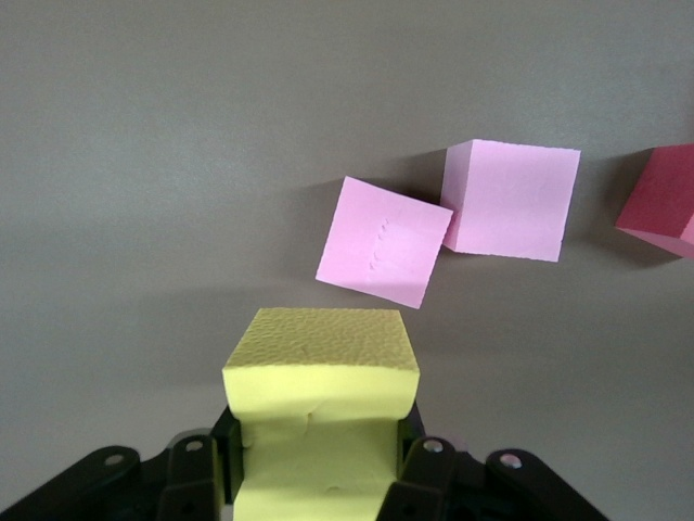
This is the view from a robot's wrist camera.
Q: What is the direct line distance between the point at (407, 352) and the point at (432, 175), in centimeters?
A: 17.4 cm
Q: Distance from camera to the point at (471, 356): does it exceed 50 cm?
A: No
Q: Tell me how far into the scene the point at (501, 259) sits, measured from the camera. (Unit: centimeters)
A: 30.0 cm
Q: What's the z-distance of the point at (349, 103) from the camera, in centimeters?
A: 27.8 cm
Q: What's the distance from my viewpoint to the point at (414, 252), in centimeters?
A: 23.8 cm
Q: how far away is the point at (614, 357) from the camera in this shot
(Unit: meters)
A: 0.315 m
